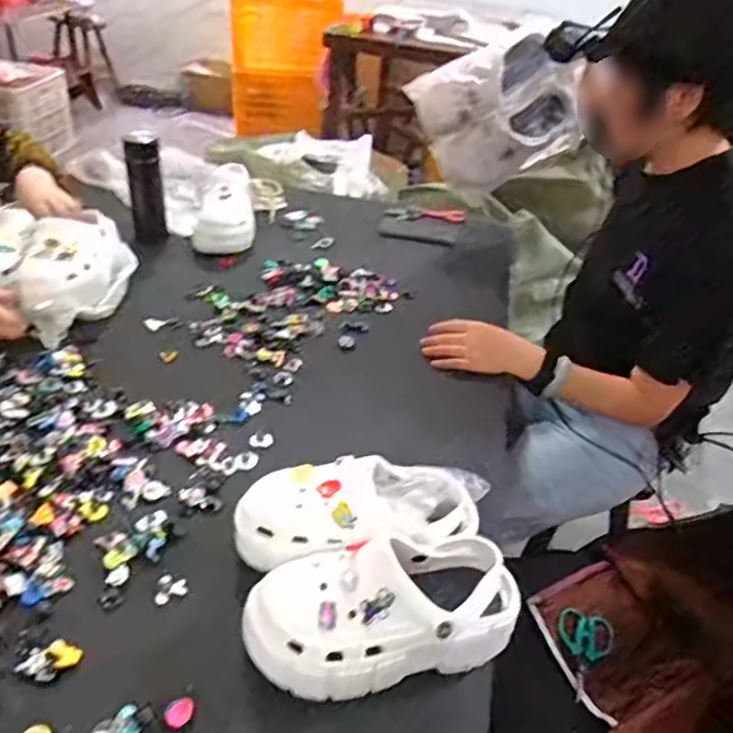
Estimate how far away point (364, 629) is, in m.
0.55
